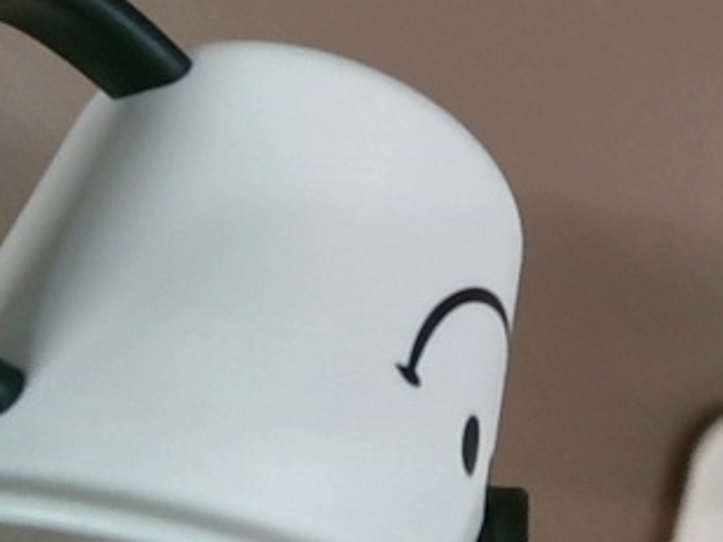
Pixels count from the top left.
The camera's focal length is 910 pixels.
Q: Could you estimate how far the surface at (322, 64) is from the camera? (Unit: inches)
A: Somewhere near 5.8 in.
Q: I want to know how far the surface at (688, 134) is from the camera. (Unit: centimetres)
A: Close to 39.6 cm.
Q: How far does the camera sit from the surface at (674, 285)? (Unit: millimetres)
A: 402 mm, roughly.
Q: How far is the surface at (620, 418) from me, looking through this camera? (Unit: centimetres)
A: It's 40.9 cm away.
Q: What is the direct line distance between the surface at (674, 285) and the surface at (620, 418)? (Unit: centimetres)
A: Around 6.7 cm.
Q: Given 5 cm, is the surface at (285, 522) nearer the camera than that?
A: No
